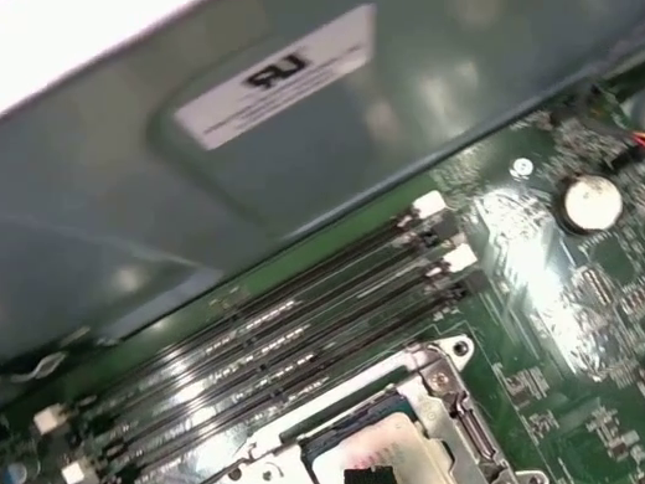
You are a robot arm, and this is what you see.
- Can you estimate how wide the coin battery actually is? [cm] Roughly is fine.
- About 2 centimeters.
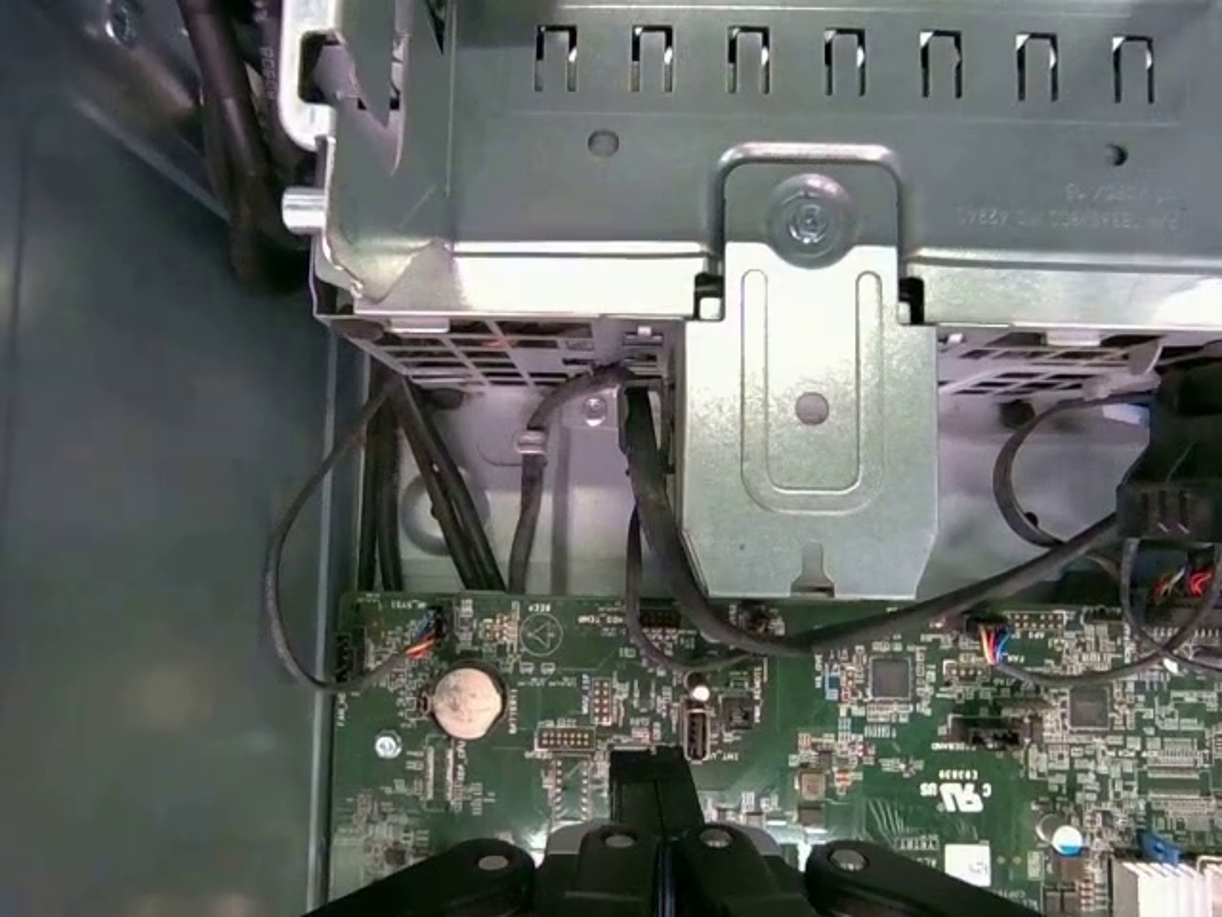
- Can you estimate how wide the round silver coin battery actually is? [cm] Roughly is fine.
- About 2 centimeters.
